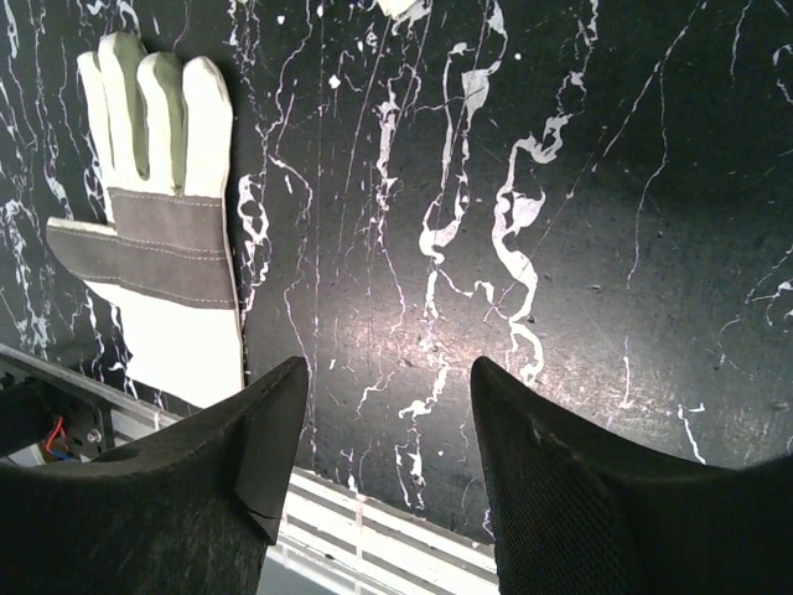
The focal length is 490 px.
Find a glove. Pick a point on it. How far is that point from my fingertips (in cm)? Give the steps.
Where the fingertips would meet: at (389, 367), depth: about 14.9 cm
Glove: at (161, 117), depth: about 30.8 cm
Forward = object depth - fingertip depth = 30.8 - 14.9 = 15.9 cm
Right of the fingertips: about -14.8 cm
Down from the fingertips: about -13.8 cm
Distance = sqrt(forward^2 + right^2 + down^2) = sqrt(15.9^2 + (-14.8)^2 + (-13.8)^2) = 25.7 cm
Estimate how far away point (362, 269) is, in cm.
28.3
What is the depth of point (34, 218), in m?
0.432
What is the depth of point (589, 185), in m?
0.216
